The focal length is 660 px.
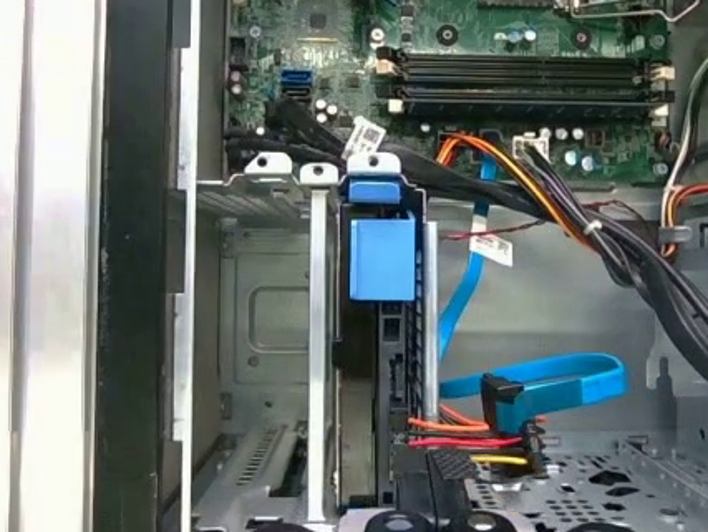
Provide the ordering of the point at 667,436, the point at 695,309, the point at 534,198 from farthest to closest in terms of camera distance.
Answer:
the point at 667,436
the point at 534,198
the point at 695,309

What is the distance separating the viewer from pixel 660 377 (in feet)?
1.043

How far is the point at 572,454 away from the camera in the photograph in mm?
358

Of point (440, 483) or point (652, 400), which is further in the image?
point (652, 400)

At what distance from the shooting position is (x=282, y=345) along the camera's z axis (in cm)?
36.9

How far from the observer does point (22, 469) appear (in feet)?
1.218

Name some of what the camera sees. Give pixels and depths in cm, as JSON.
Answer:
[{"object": "red-yellow power lead", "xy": [483, 428], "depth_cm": 22.0}]

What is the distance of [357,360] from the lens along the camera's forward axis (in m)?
0.219

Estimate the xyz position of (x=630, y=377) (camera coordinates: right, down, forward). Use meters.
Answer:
(0.158, 0.063, 0.370)

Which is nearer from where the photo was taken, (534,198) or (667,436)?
(534,198)

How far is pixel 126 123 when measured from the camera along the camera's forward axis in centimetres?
19.8

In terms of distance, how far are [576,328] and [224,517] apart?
230mm

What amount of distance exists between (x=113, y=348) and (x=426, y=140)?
0.211m

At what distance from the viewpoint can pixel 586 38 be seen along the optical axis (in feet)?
1.156

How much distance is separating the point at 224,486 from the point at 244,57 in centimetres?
21.5

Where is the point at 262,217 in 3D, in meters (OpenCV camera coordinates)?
(-0.047, -0.025, 0.346)

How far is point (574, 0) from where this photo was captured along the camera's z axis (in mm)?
349

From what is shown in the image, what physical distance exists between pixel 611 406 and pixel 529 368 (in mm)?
154
